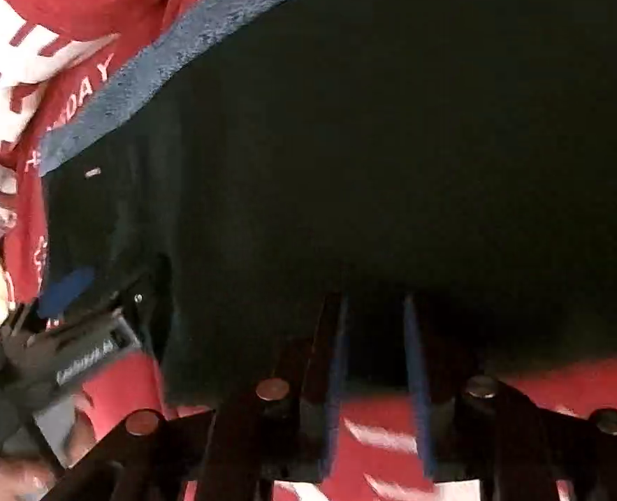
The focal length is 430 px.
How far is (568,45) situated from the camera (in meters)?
0.093

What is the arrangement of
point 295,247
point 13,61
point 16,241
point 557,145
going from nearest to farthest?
point 557,145 → point 295,247 → point 13,61 → point 16,241

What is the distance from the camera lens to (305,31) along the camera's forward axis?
0.156m

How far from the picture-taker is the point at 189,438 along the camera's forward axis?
7.9 centimetres

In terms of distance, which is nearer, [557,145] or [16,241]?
[557,145]

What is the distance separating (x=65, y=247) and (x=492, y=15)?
0.378 metres

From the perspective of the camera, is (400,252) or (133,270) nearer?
(400,252)

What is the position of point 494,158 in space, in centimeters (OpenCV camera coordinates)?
(5.1, -2.5, 11.0)

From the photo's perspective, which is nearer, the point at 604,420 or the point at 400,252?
the point at 604,420

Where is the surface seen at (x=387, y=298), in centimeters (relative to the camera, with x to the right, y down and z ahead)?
(2.5, 1.5, 13.4)

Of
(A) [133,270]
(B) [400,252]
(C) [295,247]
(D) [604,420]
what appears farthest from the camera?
(A) [133,270]

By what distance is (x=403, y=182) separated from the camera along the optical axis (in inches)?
5.10

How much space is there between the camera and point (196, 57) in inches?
8.18

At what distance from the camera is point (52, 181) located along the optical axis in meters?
0.375

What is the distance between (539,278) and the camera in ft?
0.336

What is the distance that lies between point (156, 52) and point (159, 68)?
1.1 cm

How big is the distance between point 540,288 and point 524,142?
4.1cm

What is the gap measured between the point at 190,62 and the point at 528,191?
186mm

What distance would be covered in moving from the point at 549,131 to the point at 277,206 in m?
0.102

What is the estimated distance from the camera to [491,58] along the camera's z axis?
108 millimetres

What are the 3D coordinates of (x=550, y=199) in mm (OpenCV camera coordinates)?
(63, -12, 100)

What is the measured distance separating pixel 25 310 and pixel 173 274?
0.440 feet

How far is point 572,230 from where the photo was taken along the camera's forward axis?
0.315 feet
